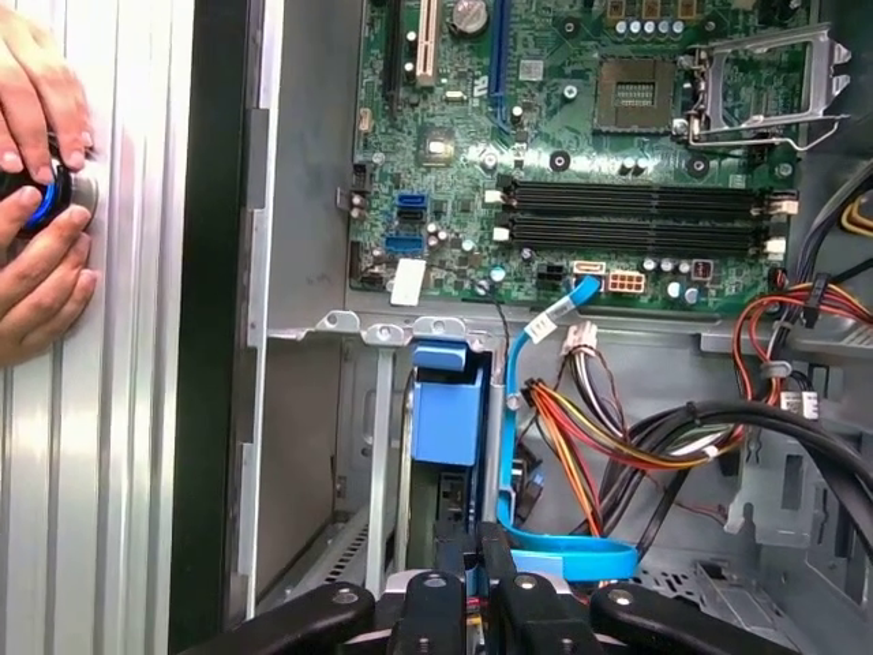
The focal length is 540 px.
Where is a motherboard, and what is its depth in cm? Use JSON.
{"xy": [540, 149], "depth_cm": 30.7}
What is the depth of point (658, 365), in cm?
31.2
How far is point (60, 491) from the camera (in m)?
0.38
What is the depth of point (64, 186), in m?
0.35
